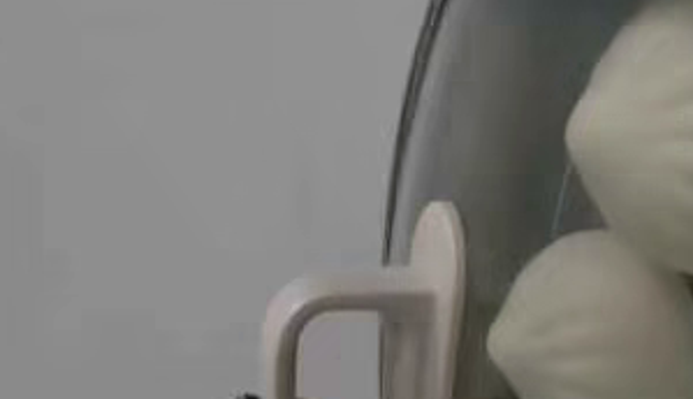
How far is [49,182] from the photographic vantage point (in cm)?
44.7

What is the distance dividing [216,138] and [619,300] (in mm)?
285

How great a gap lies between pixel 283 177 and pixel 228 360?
0.389 feet

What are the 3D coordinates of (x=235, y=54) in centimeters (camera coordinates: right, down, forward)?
(-7.0, -8.9, 47.1)

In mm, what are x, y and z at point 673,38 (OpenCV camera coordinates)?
(77, -38, 197)

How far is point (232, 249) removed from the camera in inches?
18.38

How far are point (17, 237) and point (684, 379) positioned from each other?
0.365 meters

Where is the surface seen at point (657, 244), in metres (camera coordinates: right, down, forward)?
(0.079, 0.012, 0.210)

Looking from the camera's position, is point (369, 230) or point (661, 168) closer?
point (661, 168)

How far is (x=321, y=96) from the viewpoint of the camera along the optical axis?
18.93 inches

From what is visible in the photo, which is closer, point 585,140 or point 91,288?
point 585,140

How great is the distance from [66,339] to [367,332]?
0.187m

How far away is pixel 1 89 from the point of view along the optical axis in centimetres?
44.4

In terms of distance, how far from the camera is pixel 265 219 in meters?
0.472

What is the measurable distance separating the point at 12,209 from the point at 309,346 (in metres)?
0.202

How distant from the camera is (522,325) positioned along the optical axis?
0.261 m

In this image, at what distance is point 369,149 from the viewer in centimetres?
48.6

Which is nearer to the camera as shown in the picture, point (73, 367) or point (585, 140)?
point (585, 140)

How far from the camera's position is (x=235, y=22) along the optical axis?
471 mm

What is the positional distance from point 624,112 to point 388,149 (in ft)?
0.957

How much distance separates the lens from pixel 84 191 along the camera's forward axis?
45.1cm
